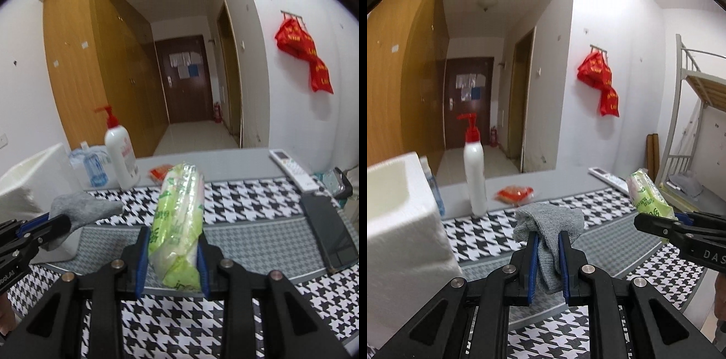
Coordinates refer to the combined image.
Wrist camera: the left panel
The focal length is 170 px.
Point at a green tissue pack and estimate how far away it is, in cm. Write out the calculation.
Position in the image: (178, 218)
Edge pixels: (151, 226), (202, 227)
Apparent span = √((202 − 151)² + (227 − 226)²) = 51 px
Real span ≈ 3.3 cm
Distance from the camera = focal length × real span ÷ apparent span = 170 × 3.3 ÷ 51 = 11.0 cm
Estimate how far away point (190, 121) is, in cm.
368.0
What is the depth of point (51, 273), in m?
0.220
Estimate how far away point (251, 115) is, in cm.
145.9
